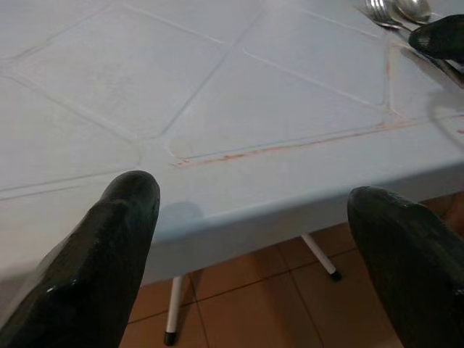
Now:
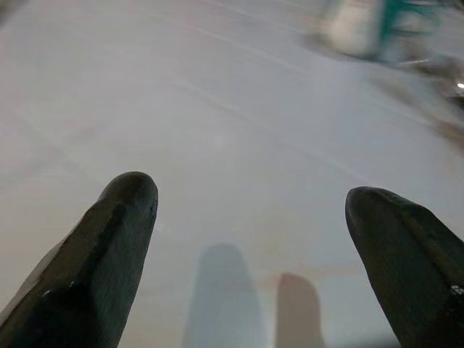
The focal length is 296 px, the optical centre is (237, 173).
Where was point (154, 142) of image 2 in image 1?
[91, 58]
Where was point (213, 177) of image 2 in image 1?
[152, 84]
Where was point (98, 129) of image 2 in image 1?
[29, 50]
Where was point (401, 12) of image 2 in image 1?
out of view
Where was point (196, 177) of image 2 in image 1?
[135, 84]
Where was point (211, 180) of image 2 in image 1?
[150, 86]
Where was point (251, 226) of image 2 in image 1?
[190, 120]
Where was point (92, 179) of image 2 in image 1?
[26, 91]
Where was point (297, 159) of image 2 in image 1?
[235, 66]
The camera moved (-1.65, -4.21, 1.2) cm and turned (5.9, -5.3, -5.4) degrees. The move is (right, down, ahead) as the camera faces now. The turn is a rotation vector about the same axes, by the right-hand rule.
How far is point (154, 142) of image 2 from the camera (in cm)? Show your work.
Same point in image 1: (91, 58)
Lens distortion: small
Without the rotation = (91, 58) rotated by (-5.9, 5.3, 5.4) degrees = (137, 85)
Parallax in y = 85 − 142 = -57 px
Pixels from centre = 85 − 173 = -88 px
Depth = (focal length × move down − pixels from centre × move ahead) ÷ parallax = (296 × (-4.21) − (-88) × 1.2) ÷ (-57) = (-1246.16 − (-105.6)) ÷ (-57) = -1140.56 ÷ (-57) = 20.0 cm
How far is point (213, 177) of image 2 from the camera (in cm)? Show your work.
Same point in image 1: (152, 84)
Lens distortion: small
Without the rotation = (152, 84) rotated by (-5.9, 5.3, 5.4) degrees = (190, 112)
Parallax in y = 112 − 177 = -65 px
Pixels from centre = 112 − 173 = -61 px
Depth = (focal length × move down − pixels from centre × move ahead) ÷ parallax = (296 × (-4.21) − (-61) × 1.2) ÷ (-65) = (-1246.16 − (-73.2)) ÷ (-65) = -1172.96 ÷ (-65) = 18.0 cm
